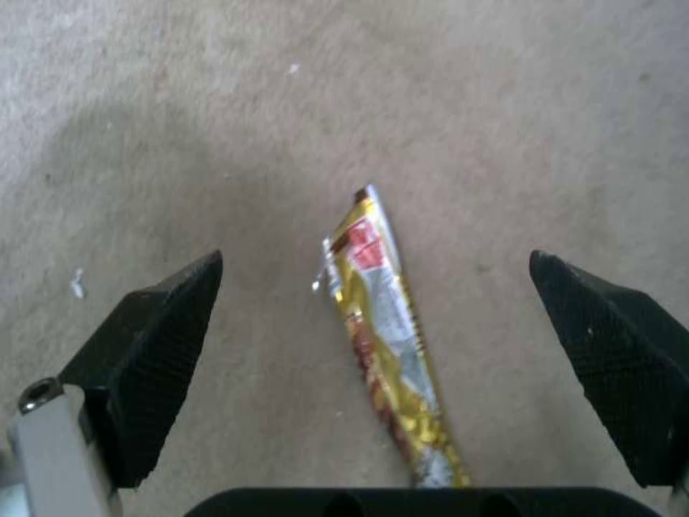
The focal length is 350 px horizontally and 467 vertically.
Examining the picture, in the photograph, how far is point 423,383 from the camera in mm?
234

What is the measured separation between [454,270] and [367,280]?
2.59 inches

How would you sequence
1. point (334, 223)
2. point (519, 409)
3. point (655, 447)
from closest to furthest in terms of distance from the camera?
point (655, 447) < point (519, 409) < point (334, 223)

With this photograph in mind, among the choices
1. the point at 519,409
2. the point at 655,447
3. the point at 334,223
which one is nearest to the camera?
the point at 655,447

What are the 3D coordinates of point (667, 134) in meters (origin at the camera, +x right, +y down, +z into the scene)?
(0.268, -0.078, 0.288)

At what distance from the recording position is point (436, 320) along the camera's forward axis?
0.251 metres

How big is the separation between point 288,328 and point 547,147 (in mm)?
240

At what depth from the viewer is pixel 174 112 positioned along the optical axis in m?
0.340

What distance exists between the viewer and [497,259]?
0.261 m

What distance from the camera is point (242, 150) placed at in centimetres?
31.7

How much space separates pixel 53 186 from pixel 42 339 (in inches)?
4.68

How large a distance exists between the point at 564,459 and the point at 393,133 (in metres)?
0.221

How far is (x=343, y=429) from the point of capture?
23.4 cm

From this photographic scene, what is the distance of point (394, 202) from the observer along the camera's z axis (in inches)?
11.22

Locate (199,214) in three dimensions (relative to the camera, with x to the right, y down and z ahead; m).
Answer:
(-0.125, -0.029, 0.300)

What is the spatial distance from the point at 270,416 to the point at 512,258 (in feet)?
0.636

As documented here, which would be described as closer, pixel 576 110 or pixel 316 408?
pixel 316 408

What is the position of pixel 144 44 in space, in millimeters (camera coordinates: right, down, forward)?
(-218, -176, 377)

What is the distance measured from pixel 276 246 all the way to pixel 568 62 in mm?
297

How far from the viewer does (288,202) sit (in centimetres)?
29.4

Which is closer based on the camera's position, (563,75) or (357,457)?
(357,457)

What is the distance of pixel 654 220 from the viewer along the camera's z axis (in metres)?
0.263

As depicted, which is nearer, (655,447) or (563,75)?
(655,447)
